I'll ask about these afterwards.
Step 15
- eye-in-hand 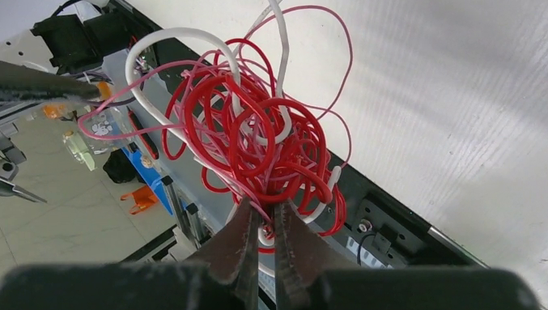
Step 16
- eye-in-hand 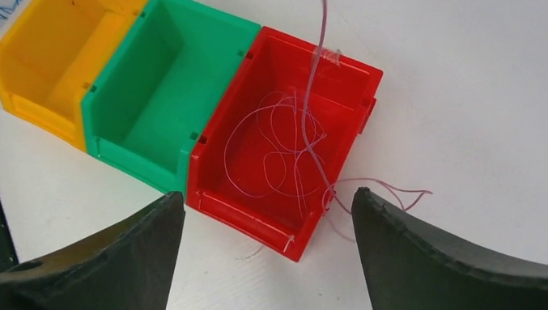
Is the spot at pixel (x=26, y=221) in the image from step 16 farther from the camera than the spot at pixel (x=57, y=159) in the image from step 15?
nope

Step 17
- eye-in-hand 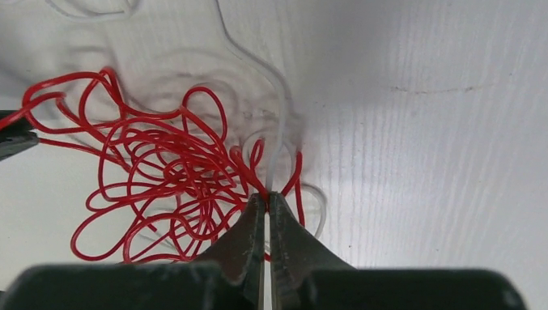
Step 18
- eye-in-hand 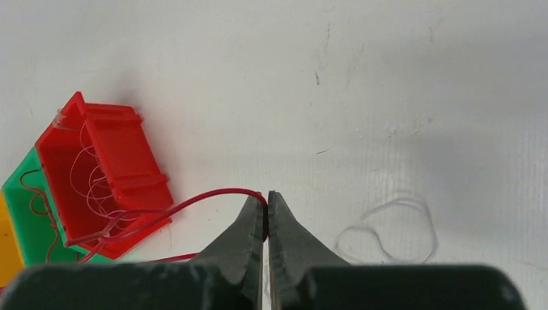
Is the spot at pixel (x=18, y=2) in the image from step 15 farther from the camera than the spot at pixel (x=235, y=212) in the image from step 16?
yep

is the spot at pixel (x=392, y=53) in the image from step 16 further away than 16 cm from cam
yep

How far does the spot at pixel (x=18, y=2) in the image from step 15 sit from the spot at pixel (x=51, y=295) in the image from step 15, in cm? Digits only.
83.2

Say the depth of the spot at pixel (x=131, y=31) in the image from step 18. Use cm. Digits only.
46.0

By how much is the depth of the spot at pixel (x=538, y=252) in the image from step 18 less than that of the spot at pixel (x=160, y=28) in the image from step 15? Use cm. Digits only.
26.5

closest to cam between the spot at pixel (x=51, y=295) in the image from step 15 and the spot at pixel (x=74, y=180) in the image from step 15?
spot at pixel (x=51, y=295) in the image from step 15

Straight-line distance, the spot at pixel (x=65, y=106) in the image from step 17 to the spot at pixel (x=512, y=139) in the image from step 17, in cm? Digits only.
20.8

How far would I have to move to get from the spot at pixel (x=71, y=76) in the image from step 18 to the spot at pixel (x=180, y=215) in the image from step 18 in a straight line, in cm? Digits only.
30.2

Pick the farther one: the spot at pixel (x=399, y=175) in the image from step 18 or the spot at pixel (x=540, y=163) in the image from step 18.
spot at pixel (x=399, y=175) in the image from step 18

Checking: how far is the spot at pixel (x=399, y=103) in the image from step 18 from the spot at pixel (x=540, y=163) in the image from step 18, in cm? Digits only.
10.6

